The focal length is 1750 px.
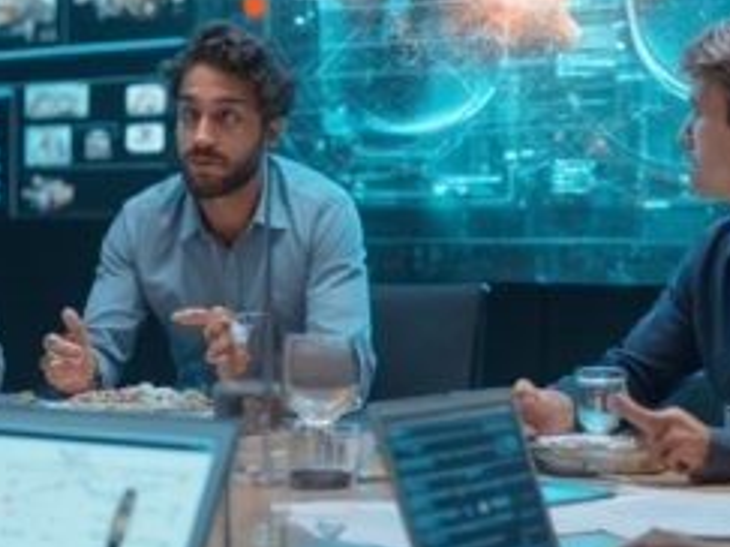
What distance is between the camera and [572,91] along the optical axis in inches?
189

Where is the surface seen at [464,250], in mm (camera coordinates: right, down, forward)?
(277, -65, 5009)

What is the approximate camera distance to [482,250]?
4.98 meters

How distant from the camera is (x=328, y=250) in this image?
390cm

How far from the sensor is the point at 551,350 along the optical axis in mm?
4931

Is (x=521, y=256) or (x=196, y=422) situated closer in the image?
(x=196, y=422)

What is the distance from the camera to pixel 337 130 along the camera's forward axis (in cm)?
522

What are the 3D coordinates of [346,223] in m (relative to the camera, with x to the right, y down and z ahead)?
(-0.04, -0.11, 3.93)

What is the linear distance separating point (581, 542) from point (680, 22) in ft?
9.19

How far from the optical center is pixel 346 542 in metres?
2.02

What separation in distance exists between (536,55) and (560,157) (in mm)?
292

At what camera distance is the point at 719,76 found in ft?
9.73

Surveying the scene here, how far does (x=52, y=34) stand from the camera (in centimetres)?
598

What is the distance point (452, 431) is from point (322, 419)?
2.22 feet

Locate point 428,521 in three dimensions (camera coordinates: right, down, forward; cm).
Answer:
(5, 21, 153)

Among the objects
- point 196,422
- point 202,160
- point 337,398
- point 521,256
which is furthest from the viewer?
point 521,256

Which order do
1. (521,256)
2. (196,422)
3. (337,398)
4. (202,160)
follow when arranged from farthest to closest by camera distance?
(521,256) → (202,160) → (337,398) → (196,422)

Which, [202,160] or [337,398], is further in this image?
[202,160]

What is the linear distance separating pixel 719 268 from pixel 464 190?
202 cm

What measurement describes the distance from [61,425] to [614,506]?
90 cm

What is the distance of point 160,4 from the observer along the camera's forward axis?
5.68 metres

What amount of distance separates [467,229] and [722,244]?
198 centimetres
